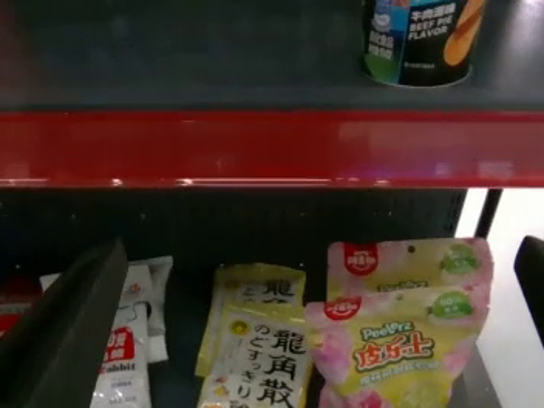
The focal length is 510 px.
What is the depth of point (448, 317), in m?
0.487
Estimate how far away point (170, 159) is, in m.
0.267
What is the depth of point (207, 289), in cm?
74.0
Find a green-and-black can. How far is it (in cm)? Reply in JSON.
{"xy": [425, 33], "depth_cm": 25.1}
